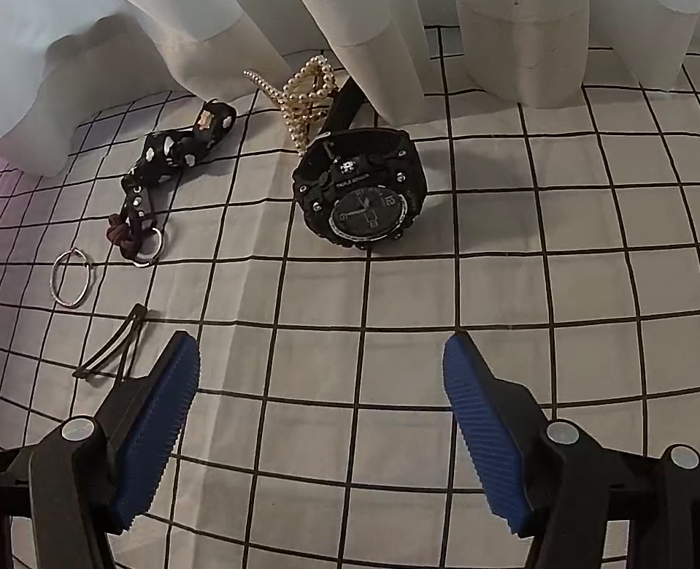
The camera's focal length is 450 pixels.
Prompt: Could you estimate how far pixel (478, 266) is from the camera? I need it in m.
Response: Roughly 0.226 m.

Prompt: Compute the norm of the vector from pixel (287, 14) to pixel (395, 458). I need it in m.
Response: Looks like 0.305 m.

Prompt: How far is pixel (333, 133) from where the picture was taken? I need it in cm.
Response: Depth: 24.4 cm.

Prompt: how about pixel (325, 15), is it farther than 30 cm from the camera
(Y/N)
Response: N.

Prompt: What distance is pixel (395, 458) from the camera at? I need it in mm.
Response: Around 200 mm.

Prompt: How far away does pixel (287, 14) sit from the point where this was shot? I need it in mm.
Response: The camera is 293 mm from pixel (287, 14).

